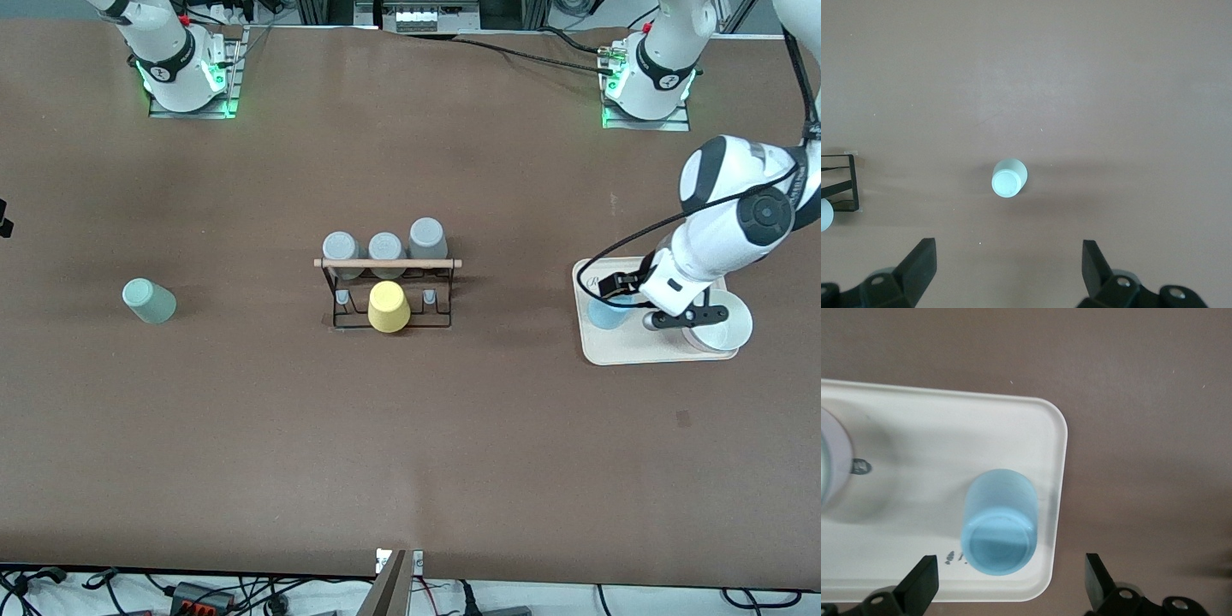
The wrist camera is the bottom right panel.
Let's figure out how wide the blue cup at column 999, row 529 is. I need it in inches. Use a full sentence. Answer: The physical width of the blue cup at column 999, row 529 comes out to 2 in.
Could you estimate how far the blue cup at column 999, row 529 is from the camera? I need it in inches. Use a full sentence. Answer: The blue cup at column 999, row 529 lies at roughly 7 in from the camera.
